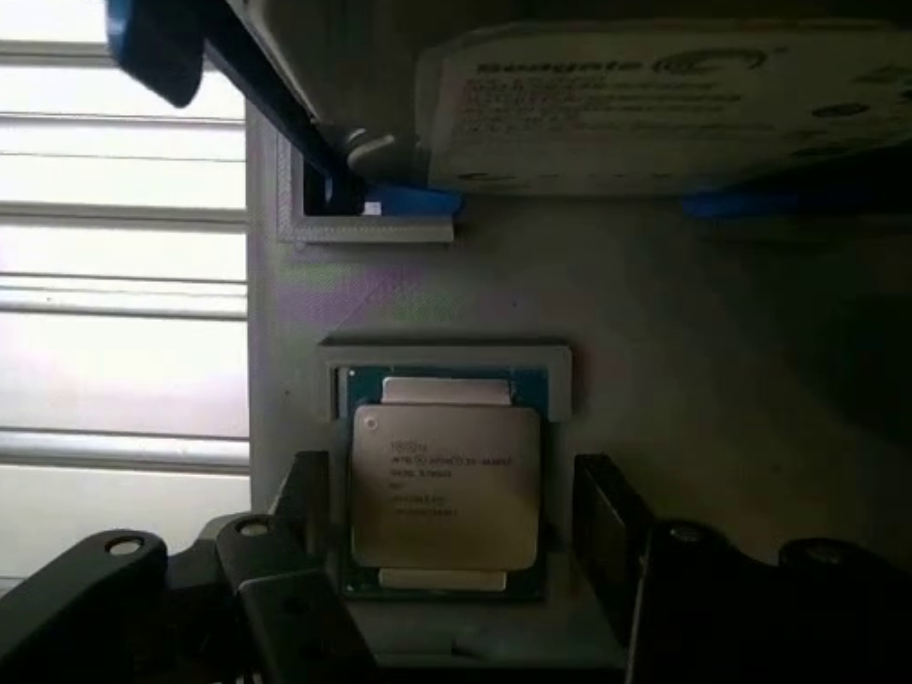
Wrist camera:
How wide is the small square silver-topped cpu seen at x=443, y=475 where the fingers would close on it? Answer in millimeters. Digits only. Answer: 41
How much distance separates the camera from the small square silver-topped cpu seen at x=443, y=475? Answer in millimeters. Digits only. Answer: 156
